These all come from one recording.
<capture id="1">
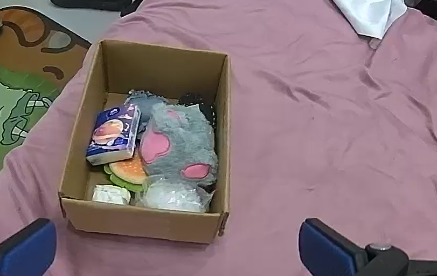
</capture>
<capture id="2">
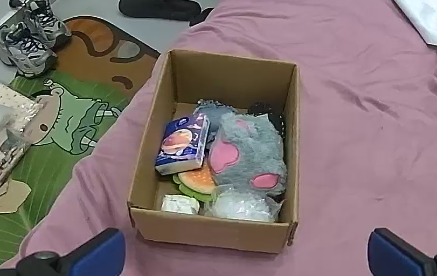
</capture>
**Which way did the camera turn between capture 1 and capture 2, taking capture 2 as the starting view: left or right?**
right

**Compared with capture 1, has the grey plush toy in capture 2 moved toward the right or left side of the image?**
right

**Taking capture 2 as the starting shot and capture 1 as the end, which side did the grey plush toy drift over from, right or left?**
right

